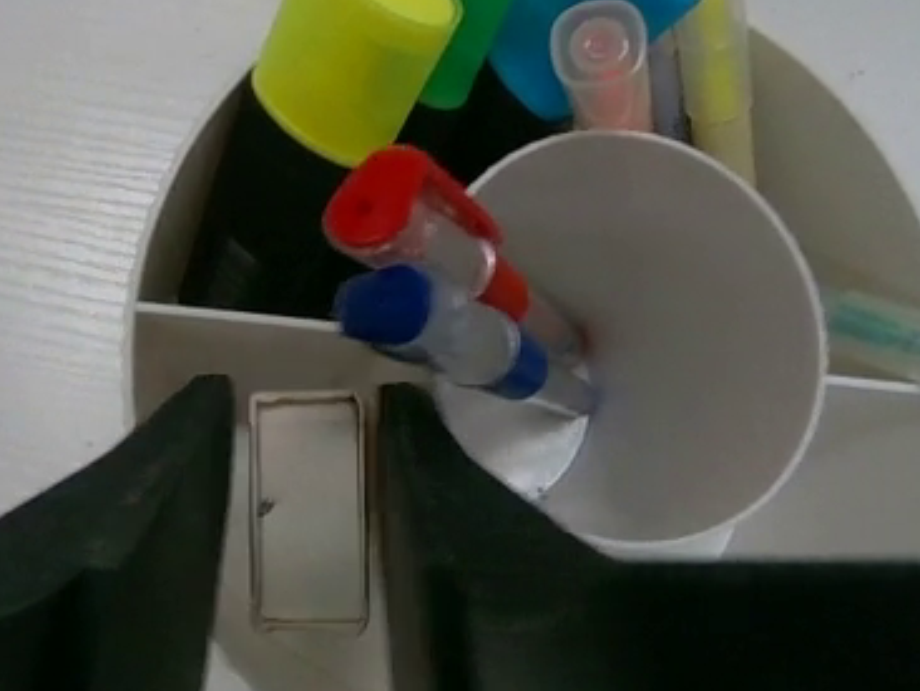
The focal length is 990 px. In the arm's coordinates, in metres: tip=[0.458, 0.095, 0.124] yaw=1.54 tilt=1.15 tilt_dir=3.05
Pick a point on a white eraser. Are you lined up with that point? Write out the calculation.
White eraser: at (310, 511)
Going straight down, the gripper lands at: (300, 398)
Error right in the picture ≈ 0.000 m
Error up in the picture ≈ -0.017 m
Picture right, in the arm's axes = (cos(yaw), sin(yaw)) = (cos(1.54), sin(1.54)) = (0.031, 1.000)
Picture up, in the arm's axes = (-sin(yaw), cos(yaw)) = (-1.000, 0.031)
Move = error right * picture right + error up * picture up = 0.000 * (0.031, 1.000) + (-0.017) * (-1.000, 0.031) = (0.017, -0.001) m
Goal = tip + move = (0.458, 0.095) + (0.017, -0.001) = (0.475, 0.094) m
Distance to move = sqrt(0.017^2 + (-0.001)^2) = 0.017 m
Lined up (within 0.02 m)? 0.017 < 0.02, so yes
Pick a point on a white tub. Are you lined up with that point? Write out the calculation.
White tub: at (901, 451)
Going straight down, the gripper lands at: (300, 398)
Error right in the picture ≈ 0.101 m
Error up in the picture ≈ -0.006 m
Picture right, in the arm's axes = (cos(yaw), sin(yaw)) = (cos(1.54), sin(1.54)) = (0.031, 1.000)
Picture up, in the arm's axes = (-sin(yaw), cos(yaw)) = (-1.000, 0.031)
Move = error right * picture right + error up * picture up = 0.101 * (0.031, 1.000) + (-0.006) * (-1.000, 0.031) = (0.009, 0.101) m
Goal = tip + move = (0.458, 0.095) + (0.009, 0.101) = (0.467, 0.196) m
Distance to move = sqrt(0.009^2 + 0.101^2) = 0.101 m
Lined up (within 0.02 m)? 0.101 >= 0.02, so no
